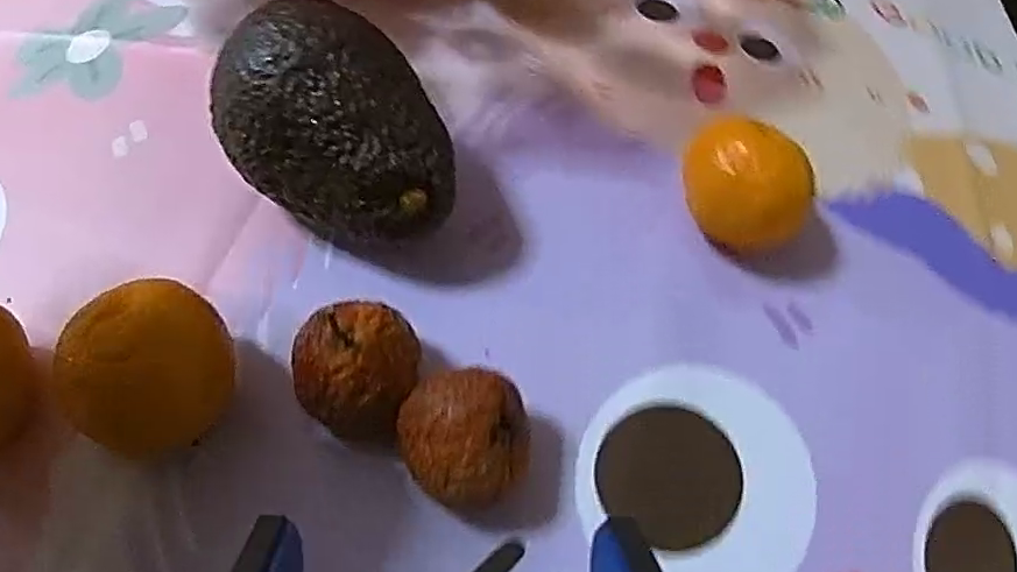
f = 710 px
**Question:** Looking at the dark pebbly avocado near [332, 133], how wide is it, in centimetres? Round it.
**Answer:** 5 cm.

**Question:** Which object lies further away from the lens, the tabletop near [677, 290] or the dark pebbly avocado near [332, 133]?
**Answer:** The tabletop.

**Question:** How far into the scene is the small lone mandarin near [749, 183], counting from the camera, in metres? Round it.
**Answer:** 0.18 m.

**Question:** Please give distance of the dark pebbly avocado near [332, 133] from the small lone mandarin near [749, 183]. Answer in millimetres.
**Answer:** 113 mm.

